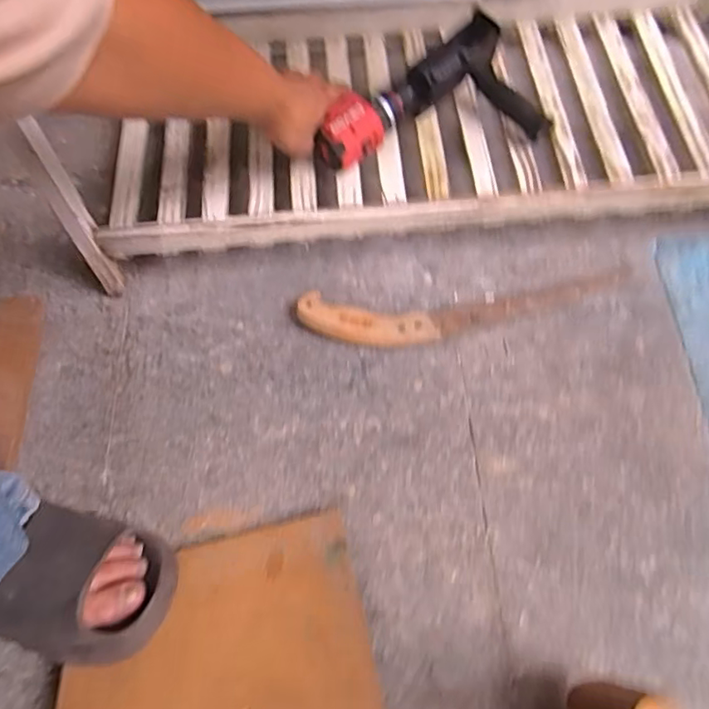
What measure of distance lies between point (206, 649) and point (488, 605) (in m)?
0.26

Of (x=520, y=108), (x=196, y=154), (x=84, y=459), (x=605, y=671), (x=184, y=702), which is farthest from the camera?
(x=196, y=154)

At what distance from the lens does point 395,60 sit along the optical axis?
888mm

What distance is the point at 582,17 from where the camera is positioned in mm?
785

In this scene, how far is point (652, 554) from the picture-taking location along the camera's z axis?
21.68 inches

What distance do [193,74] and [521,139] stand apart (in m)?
0.44

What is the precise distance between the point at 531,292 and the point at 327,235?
0.26 m

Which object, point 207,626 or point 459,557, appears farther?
point 459,557

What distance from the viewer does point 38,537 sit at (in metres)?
0.50

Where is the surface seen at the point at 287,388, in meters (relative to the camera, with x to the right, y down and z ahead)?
(-0.077, 0.040, 0.642)

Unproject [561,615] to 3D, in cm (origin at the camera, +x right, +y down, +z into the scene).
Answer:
(19.7, 24.9, 53.2)

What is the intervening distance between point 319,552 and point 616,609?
0.29m

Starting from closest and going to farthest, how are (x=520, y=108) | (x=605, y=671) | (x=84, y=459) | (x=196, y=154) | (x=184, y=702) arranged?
(x=184, y=702) < (x=605, y=671) < (x=84, y=459) < (x=520, y=108) < (x=196, y=154)

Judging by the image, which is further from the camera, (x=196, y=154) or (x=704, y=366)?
(x=196, y=154)

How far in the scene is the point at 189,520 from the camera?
582 mm

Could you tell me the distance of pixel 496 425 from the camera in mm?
613

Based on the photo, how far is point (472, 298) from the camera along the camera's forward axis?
0.68 metres

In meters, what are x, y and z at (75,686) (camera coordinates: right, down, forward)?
(-0.235, 0.279, 0.468)

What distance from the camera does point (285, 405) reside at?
63.3 cm

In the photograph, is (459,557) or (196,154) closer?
(459,557)

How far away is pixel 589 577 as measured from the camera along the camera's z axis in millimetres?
545

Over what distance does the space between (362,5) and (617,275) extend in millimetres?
536

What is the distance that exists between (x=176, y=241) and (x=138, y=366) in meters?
0.16
